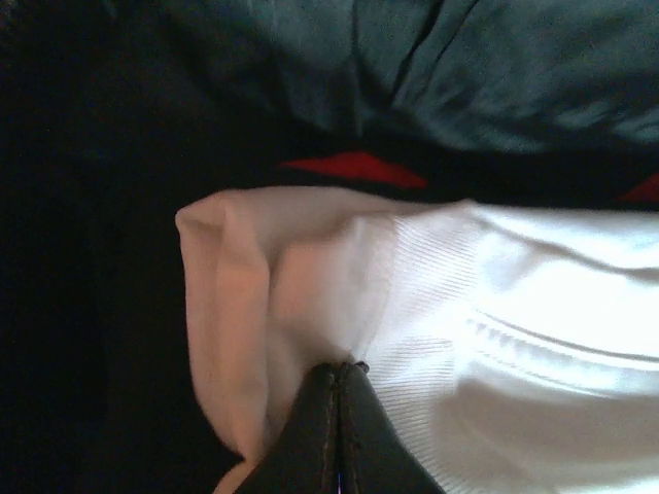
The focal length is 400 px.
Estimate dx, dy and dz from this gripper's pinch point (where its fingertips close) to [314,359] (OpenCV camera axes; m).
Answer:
(-0.005, -0.005, 0.002)

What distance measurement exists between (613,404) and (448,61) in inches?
5.09

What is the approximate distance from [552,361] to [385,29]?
0.12 metres

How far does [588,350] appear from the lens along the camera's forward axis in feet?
0.45

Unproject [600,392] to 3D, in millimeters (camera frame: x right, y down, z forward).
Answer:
(95, 51, 139)

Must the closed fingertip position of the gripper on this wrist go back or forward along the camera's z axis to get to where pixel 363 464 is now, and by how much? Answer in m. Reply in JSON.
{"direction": "back", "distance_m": 0.042}

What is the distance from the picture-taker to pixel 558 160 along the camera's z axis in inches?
5.66

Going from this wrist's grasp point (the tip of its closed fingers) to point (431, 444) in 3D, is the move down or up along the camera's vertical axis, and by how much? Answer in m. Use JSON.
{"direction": "down", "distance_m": 0.025}

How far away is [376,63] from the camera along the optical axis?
0.350 feet

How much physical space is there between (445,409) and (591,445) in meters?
0.06

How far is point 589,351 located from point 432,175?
82mm

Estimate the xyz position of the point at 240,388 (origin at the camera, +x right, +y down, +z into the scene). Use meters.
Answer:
(-0.021, 0.033, 0.093)

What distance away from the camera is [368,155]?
0.462 feet

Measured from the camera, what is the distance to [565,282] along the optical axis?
0.434ft

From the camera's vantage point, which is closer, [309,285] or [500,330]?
[309,285]

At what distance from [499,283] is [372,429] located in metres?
0.08

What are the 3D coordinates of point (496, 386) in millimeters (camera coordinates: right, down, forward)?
(55, 46, 132)

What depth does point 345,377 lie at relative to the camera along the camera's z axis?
8.3 centimetres

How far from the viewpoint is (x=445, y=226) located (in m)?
0.12

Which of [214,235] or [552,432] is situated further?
[552,432]

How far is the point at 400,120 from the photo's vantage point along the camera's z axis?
0.13m

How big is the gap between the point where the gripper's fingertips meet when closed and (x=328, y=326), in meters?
0.01

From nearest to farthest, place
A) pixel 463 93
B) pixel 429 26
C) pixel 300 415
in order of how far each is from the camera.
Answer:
1. pixel 300 415
2. pixel 429 26
3. pixel 463 93

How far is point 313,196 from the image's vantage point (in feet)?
0.36

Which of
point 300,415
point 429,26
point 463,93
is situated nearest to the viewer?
point 300,415

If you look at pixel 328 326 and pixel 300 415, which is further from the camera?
pixel 328 326

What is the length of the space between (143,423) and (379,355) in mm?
67
